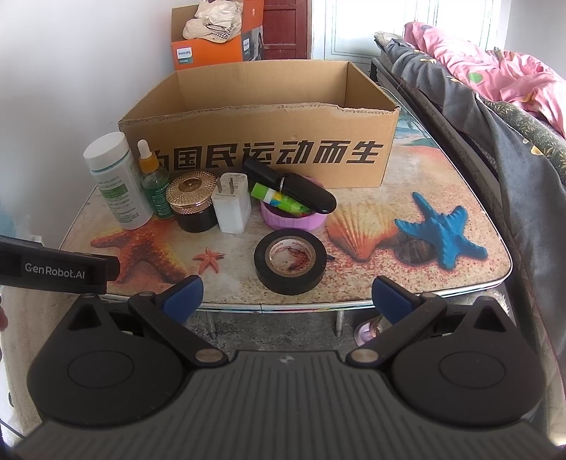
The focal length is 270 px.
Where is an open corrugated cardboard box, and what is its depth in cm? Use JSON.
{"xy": [255, 141], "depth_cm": 26.9}
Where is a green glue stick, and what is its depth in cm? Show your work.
Pixel: (279, 199)
Opposite edges: (252, 188), (308, 214)
Apparent size = √((308 - 252)² + (214 - 188)²) = 62 px
Physical size ≈ 6.3 cm
Distance = focal length · physical size / apparent size = 270 · 6.3 / 62 = 27.4 cm
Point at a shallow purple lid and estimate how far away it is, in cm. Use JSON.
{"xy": [292, 220], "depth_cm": 25.9}
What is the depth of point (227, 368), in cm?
5.0
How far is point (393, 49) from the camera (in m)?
0.822
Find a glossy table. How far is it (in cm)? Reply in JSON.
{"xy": [389, 212], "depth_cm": 29.7}
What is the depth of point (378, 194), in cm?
31.9
